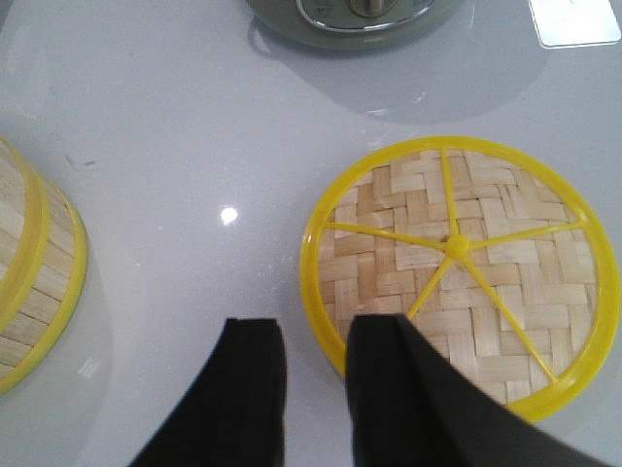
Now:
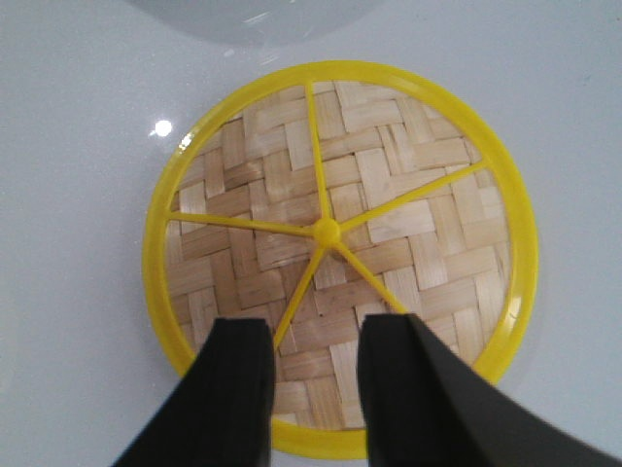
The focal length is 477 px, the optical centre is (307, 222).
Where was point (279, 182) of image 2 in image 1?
[418, 210]
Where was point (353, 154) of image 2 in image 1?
[477, 199]
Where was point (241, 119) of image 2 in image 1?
[389, 166]
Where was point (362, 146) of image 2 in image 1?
[485, 195]
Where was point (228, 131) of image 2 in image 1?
[378, 173]
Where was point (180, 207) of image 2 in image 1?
[335, 220]
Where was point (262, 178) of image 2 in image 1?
[404, 206]
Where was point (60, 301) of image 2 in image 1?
[225, 277]
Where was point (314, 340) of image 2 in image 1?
[435, 328]
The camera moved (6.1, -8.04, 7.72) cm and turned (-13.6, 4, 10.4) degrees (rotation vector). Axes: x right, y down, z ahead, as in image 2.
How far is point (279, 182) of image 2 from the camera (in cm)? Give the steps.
In image 1: (418, 210)
Lens distortion: small
Corrected for the turn = (418, 210) rotated by (13.6, -4, -10.4) degrees = (373, 78)
Disparity in y = 78 - 182 = -104 px
Pixels from centre = 78 - 222 = -144 px
Depth = (focal length × move down - pixels from centre × move ahead) / disparity = (477 × (-8.04) - (-144) × 7.72) / (-104) = (-3835.08 - (-1111.68)) / (-104) = -2723.4 / (-104) = 26.2 cm
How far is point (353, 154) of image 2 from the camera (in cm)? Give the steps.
In image 1: (477, 199)
Lens distortion: small
Corrected for the turn = (477, 199) rotated by (13.6, -4, -10.4) degrees = (430, 56)
Disparity in y = 56 - 154 = -98 px
Pixels from centre = 56 - 222 = -166 px
Depth = (focal length × move down - pixels from centre × move ahead) / disparity = (477 × (-8.04) - (-166) × 7.72) / (-98) = (-3835.08 - (-1281.52)) / (-98) = -2553.56 / (-98) = 26.1 cm
